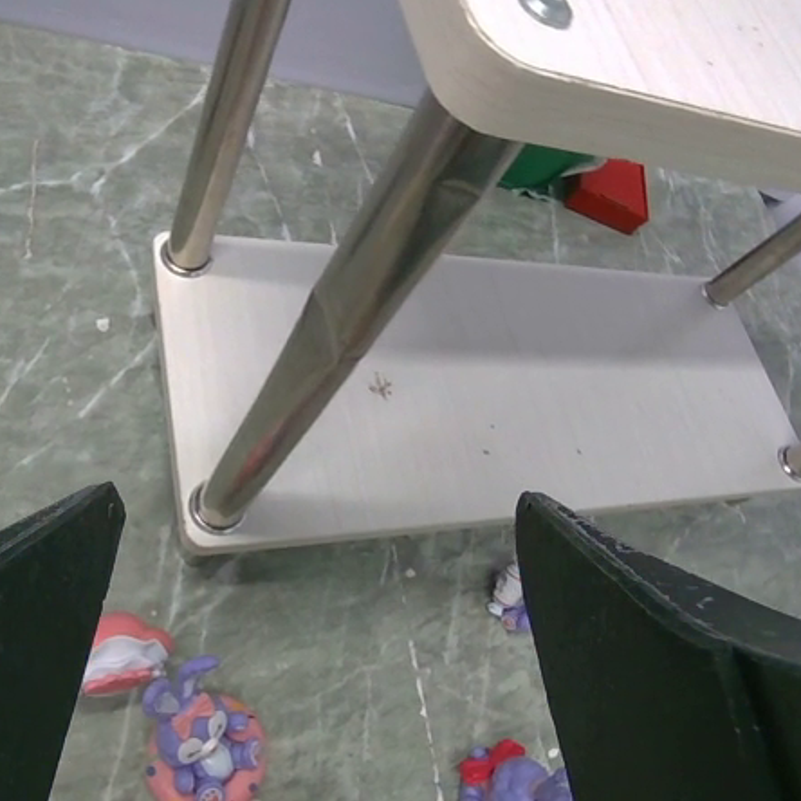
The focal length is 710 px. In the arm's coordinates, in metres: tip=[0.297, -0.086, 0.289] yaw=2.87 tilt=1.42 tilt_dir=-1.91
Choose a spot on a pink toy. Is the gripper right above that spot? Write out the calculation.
Pink toy: pixel (130, 648)
Where the gripper would land: (152, 680)
Gap right in the picture ≈ -0.014 m
Gap up in the picture ≈ 0.012 m
Picture right, in the arm's axes = (cos(yaw), sin(yaw)) = (cos(2.87), sin(2.87)) = (-0.963, 0.268)
Picture up, in the arm's axes = (-sin(yaw), cos(yaw)) = (-0.268, -0.963)
Move = gap right * picture right + gap up * picture up = -0.014 * (-0.963, 0.268) + 0.012 * (-0.268, -0.963) = (0.010, -0.015) m
Goal = tip + move = (0.297, -0.086) + (0.010, -0.015) = (0.307, -0.101) m
Distance to move = sqrt(0.010^2 + (-0.015)^2) = 0.018 m
Lined up (within 0.02 m)? 0.018 < 0.02, so yes
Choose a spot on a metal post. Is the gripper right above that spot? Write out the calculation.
Metal post: pixel (258, 8)
Where the gripper would land: (152, 680)
Gap right in the picture ≈ -0.020 m (measured parallel to the ground, though from here the point appears right of the landing spot)
Gap up in the picture ≈ 0.225 m
Picture right, in the arm's axes = (cos(yaw), sin(yaw)) = (cos(2.87), sin(2.87)) = (-0.963, 0.268)
Picture up, in the arm's axes = (-sin(yaw), cos(yaw)) = (-0.268, -0.963)
Move = gap right * picture right + gap up * picture up = -0.020 * (-0.963, 0.268) + 0.225 * (-0.268, -0.963) = (-0.041, -0.222) m
Goal = tip + move = (0.297, -0.086) + (-0.041, -0.222) = (0.256, -0.308) m
Distance to move = sqrt((-0.041)^2 + (-0.222)^2) = 0.226 m
Lined up (within 0.02 m)? 0.226 >= 0.02, so no
